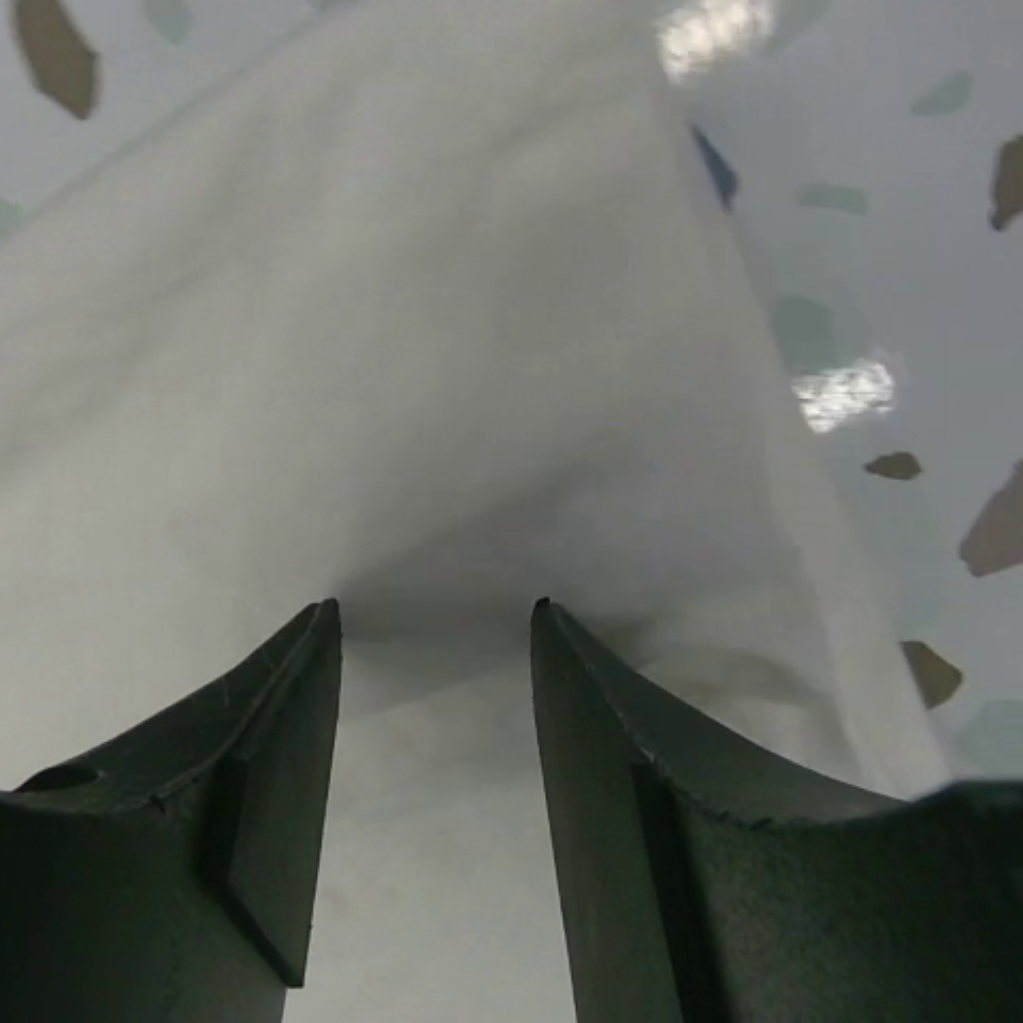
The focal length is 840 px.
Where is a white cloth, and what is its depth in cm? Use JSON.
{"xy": [403, 339], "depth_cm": 14.5}
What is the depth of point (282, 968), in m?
0.098
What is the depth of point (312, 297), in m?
0.145
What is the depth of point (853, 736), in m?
0.158
